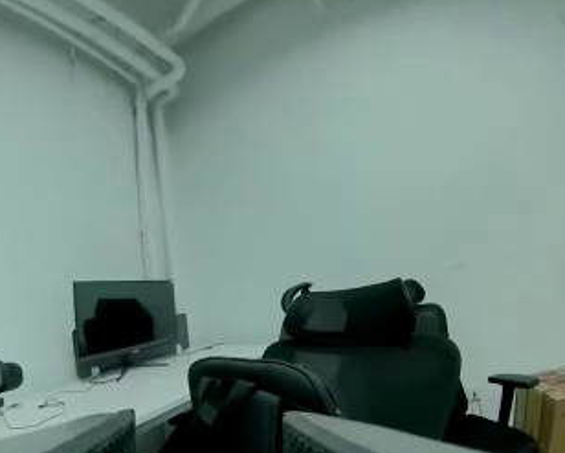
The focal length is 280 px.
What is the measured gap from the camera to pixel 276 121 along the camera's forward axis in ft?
6.731

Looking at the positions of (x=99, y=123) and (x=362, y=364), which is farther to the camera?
(x=99, y=123)

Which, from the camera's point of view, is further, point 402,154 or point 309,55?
point 309,55

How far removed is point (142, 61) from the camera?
6.135 feet

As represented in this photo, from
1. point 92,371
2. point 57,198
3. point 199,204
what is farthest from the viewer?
point 199,204

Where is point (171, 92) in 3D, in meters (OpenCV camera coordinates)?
(-0.903, -1.213, 2.252)

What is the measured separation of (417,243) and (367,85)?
3.575ft

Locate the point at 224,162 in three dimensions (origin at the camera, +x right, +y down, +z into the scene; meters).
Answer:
(-0.418, -0.493, 2.088)

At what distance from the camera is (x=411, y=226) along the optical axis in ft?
5.479

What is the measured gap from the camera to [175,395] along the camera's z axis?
848 mm

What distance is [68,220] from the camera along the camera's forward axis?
4.167 feet

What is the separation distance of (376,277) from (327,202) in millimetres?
548

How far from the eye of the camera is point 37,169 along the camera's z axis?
3.768 ft

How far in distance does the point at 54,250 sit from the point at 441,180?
222.0 centimetres

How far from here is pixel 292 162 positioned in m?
1.955

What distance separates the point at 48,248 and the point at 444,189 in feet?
7.351

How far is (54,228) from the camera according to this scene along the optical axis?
1.171m

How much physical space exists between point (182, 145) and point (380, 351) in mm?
2126

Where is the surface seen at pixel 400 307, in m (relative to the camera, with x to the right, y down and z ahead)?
(0.291, 0.184, 0.664)

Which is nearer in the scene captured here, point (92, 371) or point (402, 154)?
point (92, 371)

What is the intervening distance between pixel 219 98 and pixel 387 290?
6.881 ft

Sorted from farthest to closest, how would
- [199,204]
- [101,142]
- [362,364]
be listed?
[199,204], [101,142], [362,364]

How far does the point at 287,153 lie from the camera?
1.980 m
